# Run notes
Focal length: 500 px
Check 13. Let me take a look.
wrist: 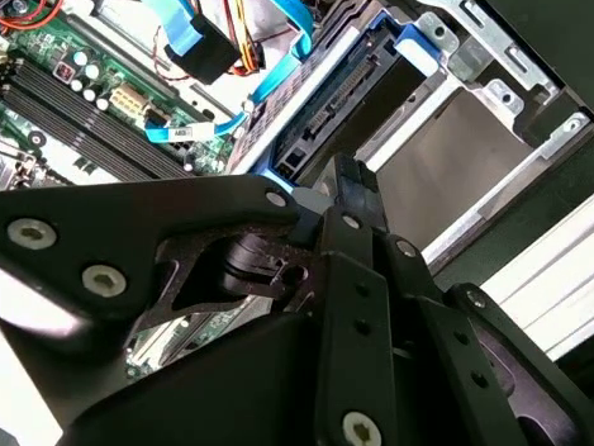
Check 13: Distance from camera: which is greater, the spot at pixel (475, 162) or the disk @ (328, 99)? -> spot at pixel (475, 162)
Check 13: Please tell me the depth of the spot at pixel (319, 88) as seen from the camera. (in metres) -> 0.192
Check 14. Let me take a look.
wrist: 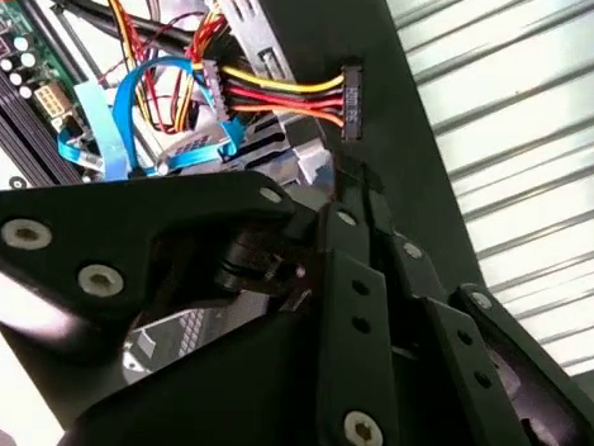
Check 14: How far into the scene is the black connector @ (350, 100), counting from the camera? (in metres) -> 0.157
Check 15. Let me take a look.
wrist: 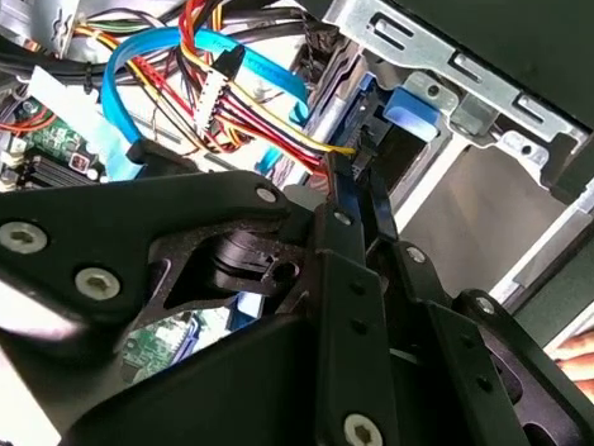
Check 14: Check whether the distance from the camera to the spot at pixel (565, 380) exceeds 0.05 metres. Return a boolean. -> True
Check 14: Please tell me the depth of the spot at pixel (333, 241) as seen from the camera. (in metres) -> 0.109
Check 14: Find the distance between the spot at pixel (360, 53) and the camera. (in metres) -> 0.162
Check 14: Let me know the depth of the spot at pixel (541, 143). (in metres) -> 0.361
